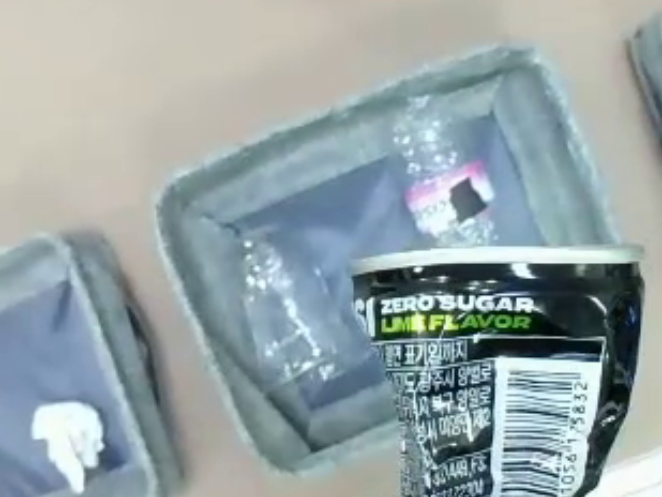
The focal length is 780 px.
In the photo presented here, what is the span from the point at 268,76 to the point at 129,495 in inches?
13.71

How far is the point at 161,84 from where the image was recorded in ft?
1.99

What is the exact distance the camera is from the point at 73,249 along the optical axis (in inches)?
21.47

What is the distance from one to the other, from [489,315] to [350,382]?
1.546ft

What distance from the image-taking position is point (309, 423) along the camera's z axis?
0.57m

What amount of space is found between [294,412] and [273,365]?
39 mm

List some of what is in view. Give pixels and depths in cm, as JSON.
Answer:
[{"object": "crushed dark multicoloured can", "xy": [493, 478], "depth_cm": 11.7}]

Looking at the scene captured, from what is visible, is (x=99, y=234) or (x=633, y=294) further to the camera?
(x=99, y=234)

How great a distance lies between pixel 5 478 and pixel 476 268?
616mm

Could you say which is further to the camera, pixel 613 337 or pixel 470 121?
pixel 470 121

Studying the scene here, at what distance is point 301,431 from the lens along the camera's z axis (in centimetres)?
56.5

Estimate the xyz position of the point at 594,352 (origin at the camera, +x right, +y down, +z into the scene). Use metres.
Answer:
(0.040, 0.015, 0.112)

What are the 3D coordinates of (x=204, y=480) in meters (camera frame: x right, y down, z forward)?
(-0.104, 0.182, 0.597)

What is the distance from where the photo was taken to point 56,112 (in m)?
0.62

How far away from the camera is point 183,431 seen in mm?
599

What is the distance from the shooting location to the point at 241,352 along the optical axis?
56.3 centimetres

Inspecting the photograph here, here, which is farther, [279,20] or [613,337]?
[279,20]

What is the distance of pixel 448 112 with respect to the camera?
552 millimetres
